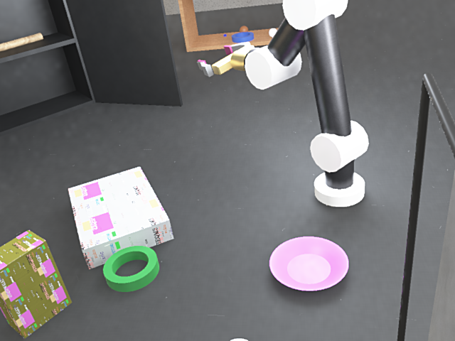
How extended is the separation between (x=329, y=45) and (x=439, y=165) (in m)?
0.465

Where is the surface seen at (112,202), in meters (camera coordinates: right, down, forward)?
(-0.273, 0.075, 1.080)

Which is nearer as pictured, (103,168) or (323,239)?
(323,239)

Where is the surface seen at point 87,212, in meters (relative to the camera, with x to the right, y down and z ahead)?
(-0.327, 0.097, 1.057)

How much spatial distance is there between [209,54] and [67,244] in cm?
141.5

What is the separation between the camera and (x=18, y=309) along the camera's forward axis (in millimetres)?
799

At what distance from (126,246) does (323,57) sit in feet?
1.875

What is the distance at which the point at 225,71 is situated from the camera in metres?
1.140

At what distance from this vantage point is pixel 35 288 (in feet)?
2.671

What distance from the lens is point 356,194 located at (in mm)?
1026

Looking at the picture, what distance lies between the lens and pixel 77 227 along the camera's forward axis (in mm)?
1008

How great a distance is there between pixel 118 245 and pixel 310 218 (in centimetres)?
42.5

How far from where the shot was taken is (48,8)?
5.848 feet

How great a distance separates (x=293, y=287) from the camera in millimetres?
820

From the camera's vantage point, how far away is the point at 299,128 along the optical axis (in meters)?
1.407

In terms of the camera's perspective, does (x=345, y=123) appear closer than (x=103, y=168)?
Yes

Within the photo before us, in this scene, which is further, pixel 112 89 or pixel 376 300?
pixel 112 89
